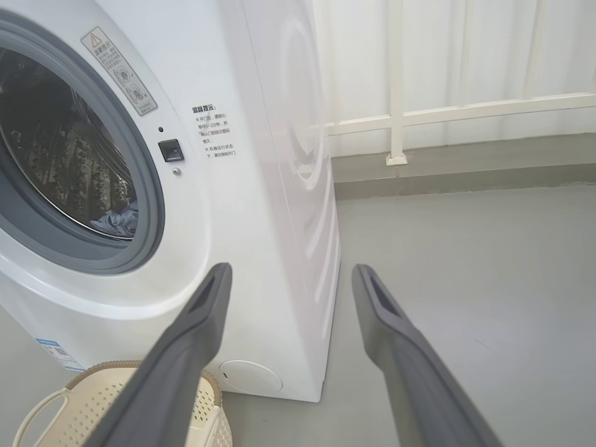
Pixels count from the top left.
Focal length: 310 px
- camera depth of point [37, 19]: 10.9 inches
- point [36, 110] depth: 23.4 inches
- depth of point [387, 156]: 49.2 inches
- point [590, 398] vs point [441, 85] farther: point [441, 85]
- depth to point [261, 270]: 14.3 inches
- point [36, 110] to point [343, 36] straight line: 37.9 inches
